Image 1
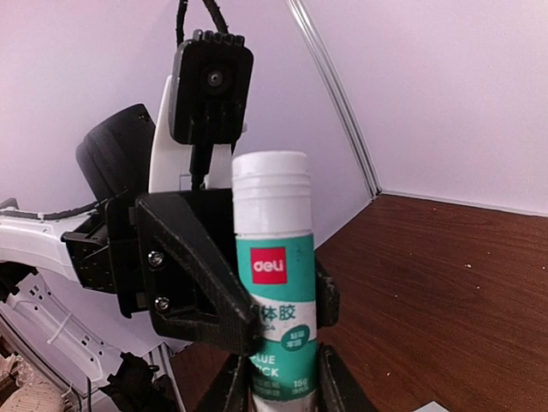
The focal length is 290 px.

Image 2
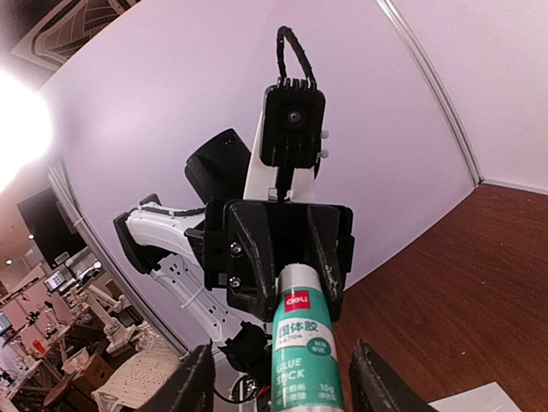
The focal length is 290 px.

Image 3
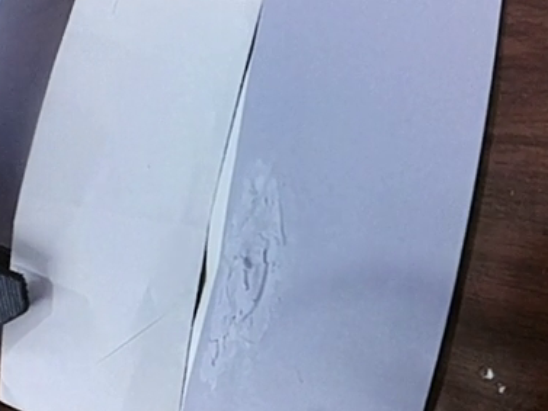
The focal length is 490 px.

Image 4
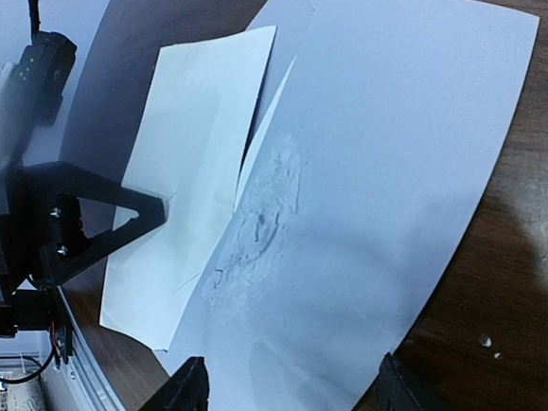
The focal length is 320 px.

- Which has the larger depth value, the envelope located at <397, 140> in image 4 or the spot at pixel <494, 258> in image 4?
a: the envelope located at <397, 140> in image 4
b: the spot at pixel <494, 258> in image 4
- a
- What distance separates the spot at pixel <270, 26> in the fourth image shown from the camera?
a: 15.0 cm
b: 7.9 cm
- a
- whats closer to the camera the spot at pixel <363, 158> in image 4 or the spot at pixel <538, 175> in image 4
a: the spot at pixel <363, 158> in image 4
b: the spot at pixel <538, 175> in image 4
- b
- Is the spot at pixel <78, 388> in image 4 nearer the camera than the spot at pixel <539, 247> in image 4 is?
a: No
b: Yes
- a
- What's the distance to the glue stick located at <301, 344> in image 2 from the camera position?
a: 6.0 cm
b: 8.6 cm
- b
